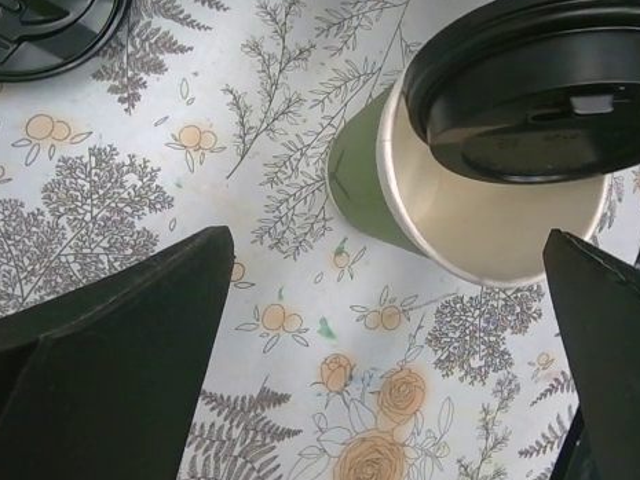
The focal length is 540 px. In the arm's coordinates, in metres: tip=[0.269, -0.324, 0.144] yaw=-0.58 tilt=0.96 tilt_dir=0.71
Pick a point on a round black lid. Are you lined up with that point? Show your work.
Round black lid: pixel (577, 79)
Where the gripper would land if lowered straight down: (296, 219)
Offset right in the image ≈ 0.027 m
Offset up in the image ≈ 0.039 m
Image right, in the arm's axes = (cos(yaw), sin(yaw)) = (cos(-0.58), sin(-0.58)) = (0.836, -0.548)
Image up, in the arm's axes = (-sin(yaw), cos(yaw)) = (0.548, 0.836)
Move = offset right × image right + offset up × image up = 0.027 × (0.836, -0.548) + 0.039 × (0.548, 0.836) = (0.044, 0.018) m
Goal = tip + move = (0.269, -0.324) + (0.044, 0.018) = (0.313, -0.306) m
Distance to move = √(0.044² + 0.018²) = 0.048 m
Lined up (within 0.02 m)? 0.048 ≥ 0.02, so no
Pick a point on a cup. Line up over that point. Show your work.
Cup: pixel (482, 230)
Where the gripper would land if lowered straight down: (296, 219)
Offset right in the image ≈ 0.054 m
Offset up in the image ≈ 0.000 m
Image right, in the arm's axes = (cos(yaw), sin(yaw)) = (cos(-0.58), sin(-0.58)) = (0.836, -0.548)
Image up, in the arm's axes = (-sin(yaw), cos(yaw)) = (0.548, 0.836)
Move = offset right × image right + offset up × image up = 0.054 × (0.836, -0.548) + 0.000 × (0.548, 0.836) = (0.045, -0.030) m
Goal = tip + move = (0.269, -0.324) + (0.045, -0.030) = (0.314, -0.354) m
Distance to move = √(0.045² + (-0.030)²) = 0.054 m
Lined up before moving (within 0.02 m)? 0.054 ≥ 0.02, so no
